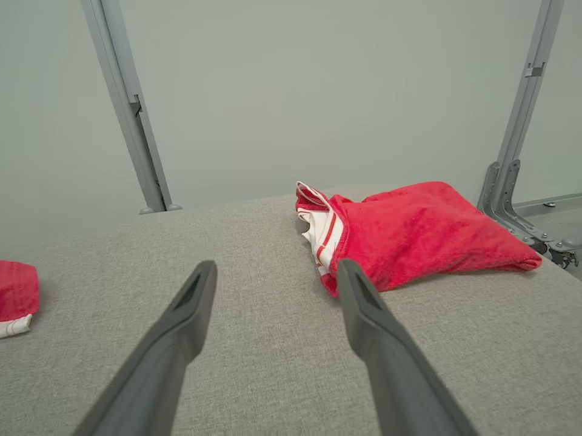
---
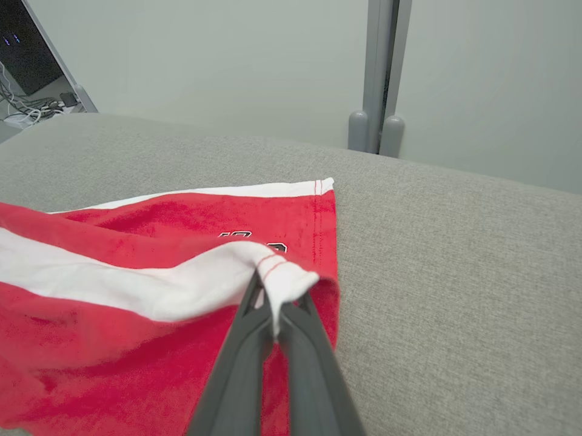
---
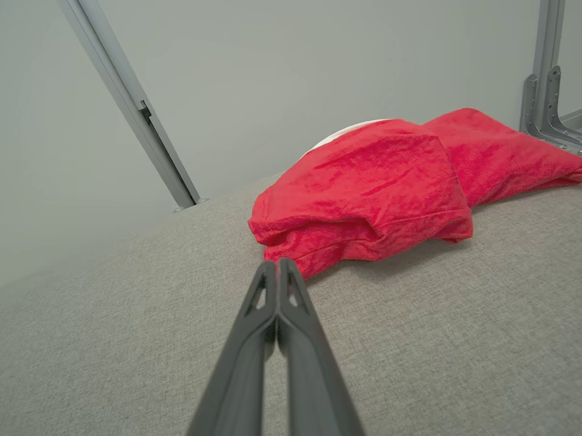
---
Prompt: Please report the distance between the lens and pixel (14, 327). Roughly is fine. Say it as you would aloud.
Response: Two hundred ninety-seven millimetres.

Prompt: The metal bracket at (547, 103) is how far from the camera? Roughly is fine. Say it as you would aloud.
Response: Nine hundred two millimetres.

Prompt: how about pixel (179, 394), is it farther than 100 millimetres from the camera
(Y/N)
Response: Y.

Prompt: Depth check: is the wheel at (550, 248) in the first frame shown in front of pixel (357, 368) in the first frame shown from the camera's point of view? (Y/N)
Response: N.

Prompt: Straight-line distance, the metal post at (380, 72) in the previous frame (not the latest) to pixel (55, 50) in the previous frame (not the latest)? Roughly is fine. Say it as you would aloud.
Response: One thousand twenty-two millimetres.

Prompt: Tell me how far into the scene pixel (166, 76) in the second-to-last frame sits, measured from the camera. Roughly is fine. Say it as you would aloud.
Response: Eight hundred twenty-one millimetres.

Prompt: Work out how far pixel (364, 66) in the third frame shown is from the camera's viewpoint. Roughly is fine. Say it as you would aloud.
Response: Seven hundred fifty-one millimetres.

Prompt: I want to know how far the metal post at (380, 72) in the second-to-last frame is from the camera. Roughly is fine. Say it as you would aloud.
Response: Five hundred eighty-three millimetres.

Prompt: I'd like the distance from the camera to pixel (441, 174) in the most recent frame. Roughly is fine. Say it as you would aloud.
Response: Two hundred twenty-nine millimetres.

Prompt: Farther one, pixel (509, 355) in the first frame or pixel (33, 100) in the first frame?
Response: Pixel (33, 100) in the first frame.

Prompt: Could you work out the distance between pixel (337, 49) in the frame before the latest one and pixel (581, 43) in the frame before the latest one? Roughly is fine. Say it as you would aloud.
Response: Three hundred fifty-four millimetres.

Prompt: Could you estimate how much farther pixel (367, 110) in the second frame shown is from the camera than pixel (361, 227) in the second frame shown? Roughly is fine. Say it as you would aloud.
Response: Three hundred ninety-two millimetres.

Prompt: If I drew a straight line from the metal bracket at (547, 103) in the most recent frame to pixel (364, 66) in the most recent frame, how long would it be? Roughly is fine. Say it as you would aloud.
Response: Five hundred seventy-five millimetres.

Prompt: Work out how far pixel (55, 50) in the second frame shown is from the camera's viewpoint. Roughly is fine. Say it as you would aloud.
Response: Nine hundred forty millimetres.

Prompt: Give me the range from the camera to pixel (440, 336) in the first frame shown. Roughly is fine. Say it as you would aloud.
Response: Two hundred twenty millimetres.

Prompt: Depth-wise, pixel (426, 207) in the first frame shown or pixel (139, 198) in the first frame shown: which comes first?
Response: Pixel (426, 207) in the first frame shown.

